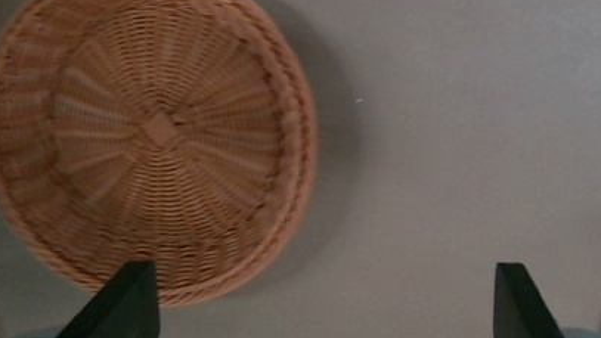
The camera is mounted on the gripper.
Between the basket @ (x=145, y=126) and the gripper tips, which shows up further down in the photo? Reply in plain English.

The gripper tips are further down in the photo.

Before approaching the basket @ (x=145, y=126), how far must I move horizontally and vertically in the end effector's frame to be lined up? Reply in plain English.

Shift 18.8 centimetres to the left and 3.9 centimetres down.

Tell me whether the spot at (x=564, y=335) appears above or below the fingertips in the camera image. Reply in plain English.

The spot at (x=564, y=335) appears below the fingertips in the camera image.

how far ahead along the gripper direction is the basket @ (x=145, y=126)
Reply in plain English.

Looks like 34.4 centimetres.

